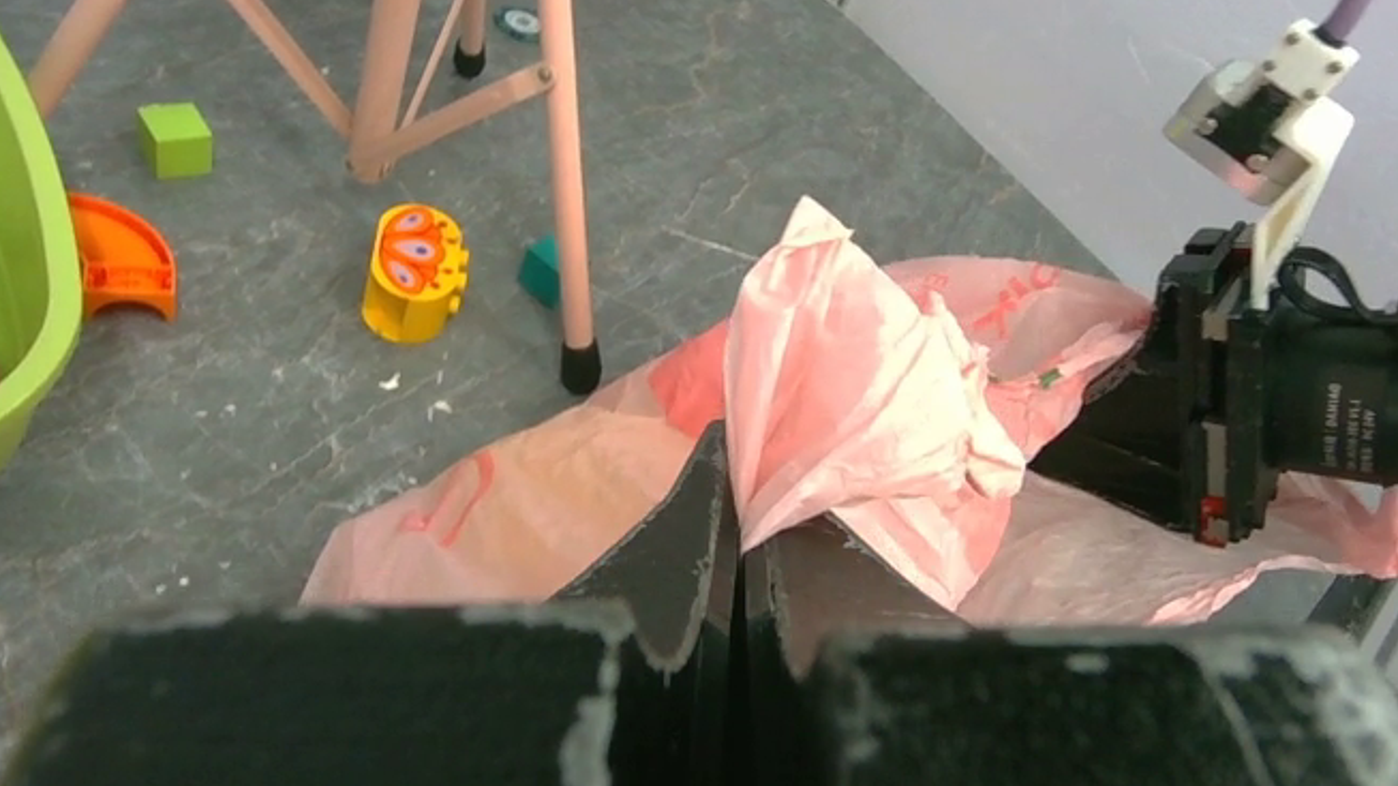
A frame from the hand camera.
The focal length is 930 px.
(1) How wide should I open the fingers to get around the small yellow-and-orange toy at <418, 255>?
Solution: Around 4.1 centimeters
(2) How long do you think the small yellow-and-orange toy at <418, 255> is?
Solution: Around 6.9 centimeters
(3) How far does the green cube at <178, 138> lie from the point of view of this shot?
Solution: Around 43.0 centimeters
(4) Give the depth of the thin translucent pink plastic bag at <872, 369> relative to the camera.
Solution: Around 12.2 centimeters
